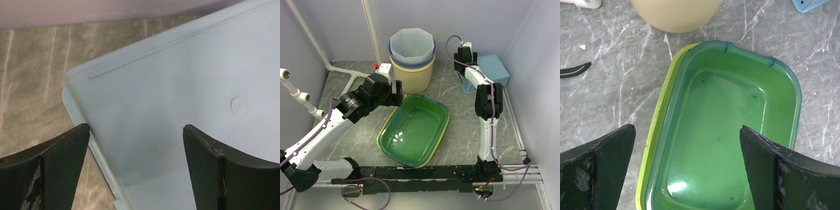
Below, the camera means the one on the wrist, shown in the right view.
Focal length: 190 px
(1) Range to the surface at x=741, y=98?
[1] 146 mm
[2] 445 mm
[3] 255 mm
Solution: [2]
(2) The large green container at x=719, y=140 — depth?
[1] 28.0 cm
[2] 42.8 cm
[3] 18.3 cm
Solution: [2]
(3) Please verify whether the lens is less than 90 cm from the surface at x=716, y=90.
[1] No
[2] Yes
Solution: [2]
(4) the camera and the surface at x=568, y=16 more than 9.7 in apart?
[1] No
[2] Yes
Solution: [2]
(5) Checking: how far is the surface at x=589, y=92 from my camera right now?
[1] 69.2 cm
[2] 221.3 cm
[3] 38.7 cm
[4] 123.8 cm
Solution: [3]
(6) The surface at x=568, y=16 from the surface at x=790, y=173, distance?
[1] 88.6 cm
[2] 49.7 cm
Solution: [2]
